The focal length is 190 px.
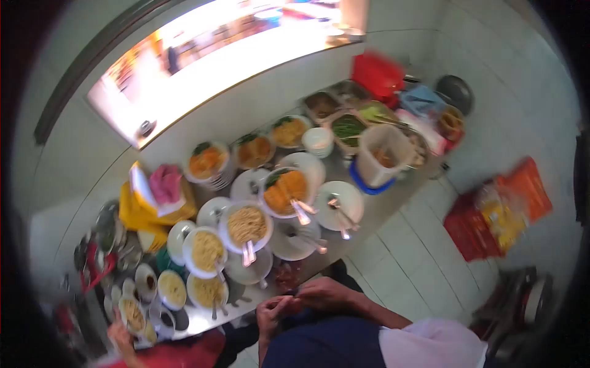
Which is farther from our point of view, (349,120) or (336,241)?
(349,120)

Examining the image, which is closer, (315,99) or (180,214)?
(180,214)

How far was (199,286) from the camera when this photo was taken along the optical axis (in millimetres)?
521

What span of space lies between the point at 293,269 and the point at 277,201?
0.771 ft

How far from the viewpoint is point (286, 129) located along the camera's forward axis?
0.76m

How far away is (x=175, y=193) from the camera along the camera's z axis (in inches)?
22.75

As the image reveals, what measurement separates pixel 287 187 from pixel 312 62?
56.3 centimetres

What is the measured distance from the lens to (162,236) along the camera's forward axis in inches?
22.01

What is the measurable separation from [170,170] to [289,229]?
19.66 inches

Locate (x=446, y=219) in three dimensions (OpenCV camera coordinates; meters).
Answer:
(1.322, 0.368, 1.286)

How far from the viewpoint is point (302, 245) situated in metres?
0.59

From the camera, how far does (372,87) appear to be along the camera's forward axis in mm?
724

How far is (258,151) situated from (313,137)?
0.24 m

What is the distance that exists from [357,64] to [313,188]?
587 millimetres

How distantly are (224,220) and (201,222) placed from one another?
13.2 centimetres

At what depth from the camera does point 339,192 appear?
658 mm

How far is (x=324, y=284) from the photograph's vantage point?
14.67 inches

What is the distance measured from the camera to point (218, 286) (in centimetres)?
53.4

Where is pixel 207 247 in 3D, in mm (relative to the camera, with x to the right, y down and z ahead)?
(-299, 223, 535)

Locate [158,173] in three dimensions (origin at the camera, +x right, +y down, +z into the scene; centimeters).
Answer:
(-52.1, -1.8, 55.8)
